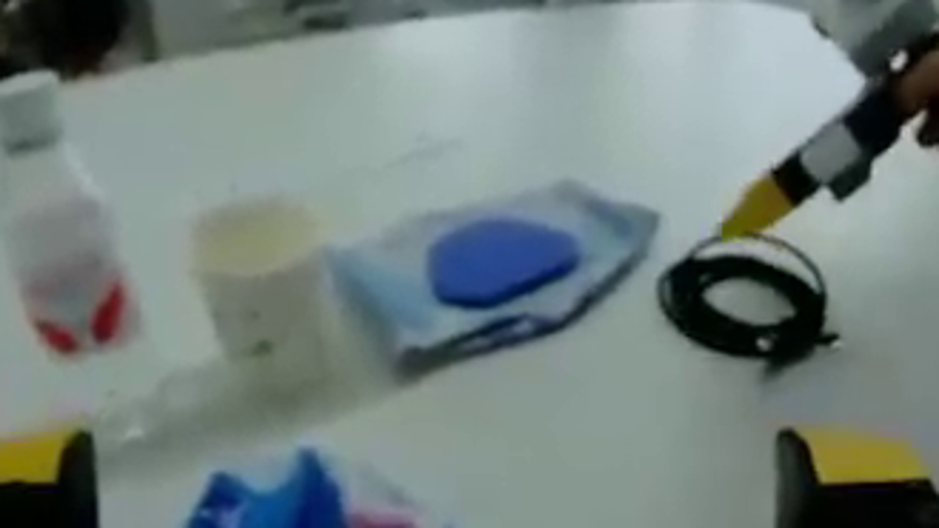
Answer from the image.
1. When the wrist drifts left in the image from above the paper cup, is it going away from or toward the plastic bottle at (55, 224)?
toward
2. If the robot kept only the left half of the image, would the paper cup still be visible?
yes
